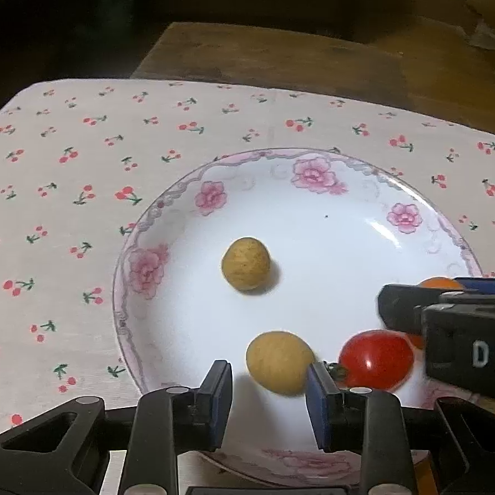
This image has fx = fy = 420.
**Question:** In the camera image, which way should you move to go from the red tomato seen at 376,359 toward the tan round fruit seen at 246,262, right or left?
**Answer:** Left.

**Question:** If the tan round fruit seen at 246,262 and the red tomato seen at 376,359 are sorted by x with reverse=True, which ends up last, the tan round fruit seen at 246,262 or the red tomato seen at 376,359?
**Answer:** The tan round fruit.

